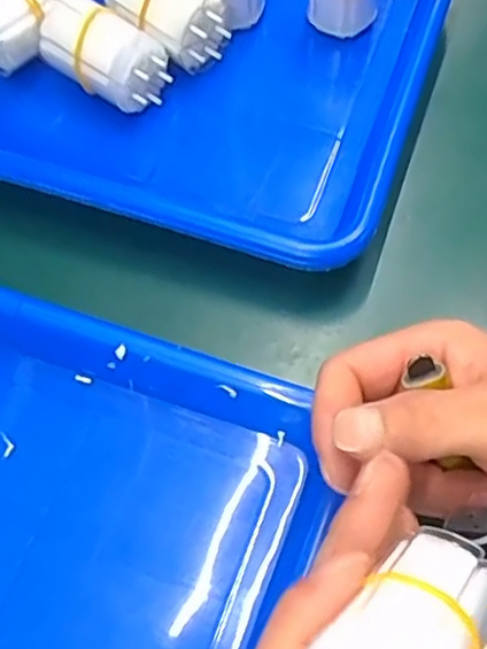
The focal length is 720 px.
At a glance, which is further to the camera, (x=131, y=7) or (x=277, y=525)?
(x=131, y=7)

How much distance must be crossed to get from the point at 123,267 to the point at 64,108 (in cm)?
10.0

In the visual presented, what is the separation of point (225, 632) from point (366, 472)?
129 millimetres

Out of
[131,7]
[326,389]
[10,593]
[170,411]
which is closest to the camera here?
[326,389]

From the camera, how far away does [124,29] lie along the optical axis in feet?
1.29

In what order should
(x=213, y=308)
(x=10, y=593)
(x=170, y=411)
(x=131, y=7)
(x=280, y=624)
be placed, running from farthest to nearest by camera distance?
(x=131, y=7), (x=213, y=308), (x=170, y=411), (x=10, y=593), (x=280, y=624)

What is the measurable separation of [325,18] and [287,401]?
235 millimetres

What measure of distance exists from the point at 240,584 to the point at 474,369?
0.444 feet

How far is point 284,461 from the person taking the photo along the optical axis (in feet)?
1.05

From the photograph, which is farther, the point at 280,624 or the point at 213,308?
the point at 213,308

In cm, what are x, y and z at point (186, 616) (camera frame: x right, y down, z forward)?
(-2.4, 12.1, 29.2)

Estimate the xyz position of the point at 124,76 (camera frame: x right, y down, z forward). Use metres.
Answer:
(-0.058, -0.123, 0.388)

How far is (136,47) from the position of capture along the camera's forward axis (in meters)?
0.39

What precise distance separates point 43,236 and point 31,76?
0.10m

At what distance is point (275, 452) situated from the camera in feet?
1.05

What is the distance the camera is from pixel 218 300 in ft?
1.23

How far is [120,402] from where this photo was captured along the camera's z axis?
0.34m

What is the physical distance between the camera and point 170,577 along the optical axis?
300 mm

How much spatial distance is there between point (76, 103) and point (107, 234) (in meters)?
0.08

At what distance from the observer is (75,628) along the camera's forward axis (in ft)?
0.97

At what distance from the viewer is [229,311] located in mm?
370

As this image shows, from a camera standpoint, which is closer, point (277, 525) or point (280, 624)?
point (280, 624)

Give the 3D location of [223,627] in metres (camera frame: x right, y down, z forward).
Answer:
(-0.009, 0.126, 0.290)
